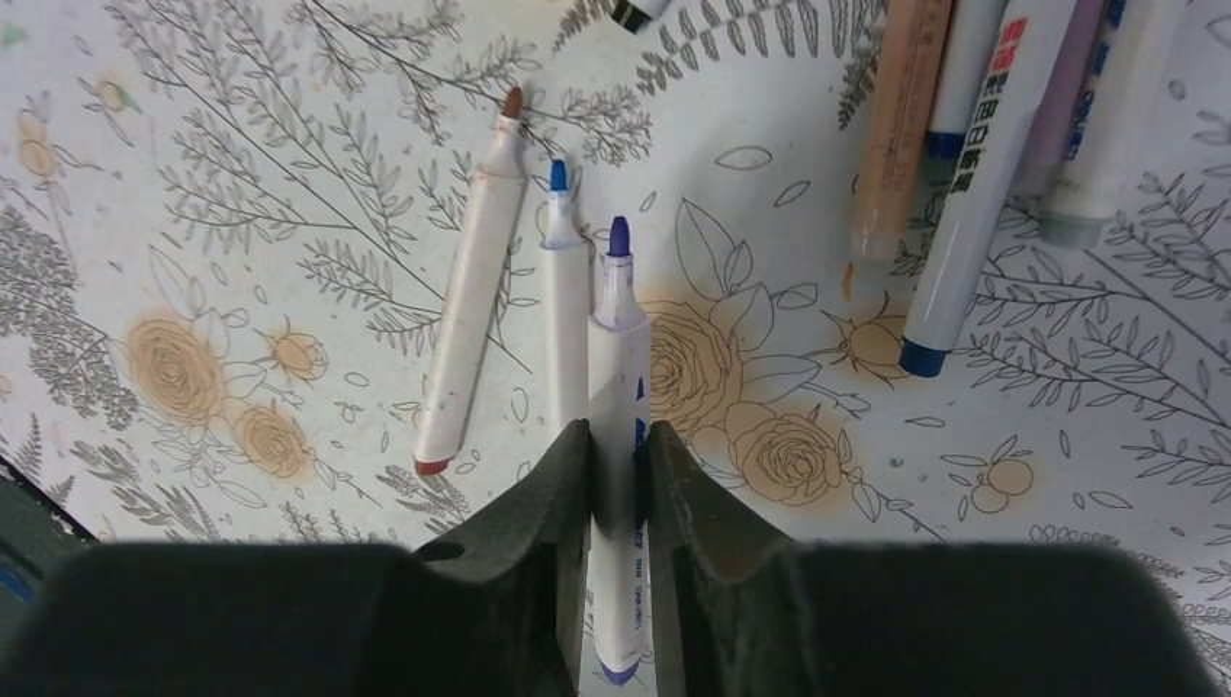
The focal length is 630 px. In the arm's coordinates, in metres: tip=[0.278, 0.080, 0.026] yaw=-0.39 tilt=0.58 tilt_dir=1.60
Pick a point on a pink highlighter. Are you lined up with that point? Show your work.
Pink highlighter: at (1053, 116)
Going straight down, the gripper lands at: (618, 432)
Error right in the picture ≈ 0.082 m
Error up in the picture ≈ 0.069 m
Picture right, in the arm's axes = (cos(yaw), sin(yaw)) = (cos(-0.39), sin(-0.39)) = (0.925, -0.380)
Picture up, in the arm's axes = (-sin(yaw), cos(yaw)) = (0.380, 0.925)
Move = error right × picture right + error up × picture up = 0.082 × (0.925, -0.380) + 0.069 × (0.380, 0.925) = (0.102, 0.033) m
New position = tip + move = (0.278, 0.080) + (0.102, 0.033) = (0.380, 0.113) m
Length of the move = √(0.102² + 0.033²) = 0.107 m
Lined up (within 0.02 m)? 0.107 ≥ 0.02, so no
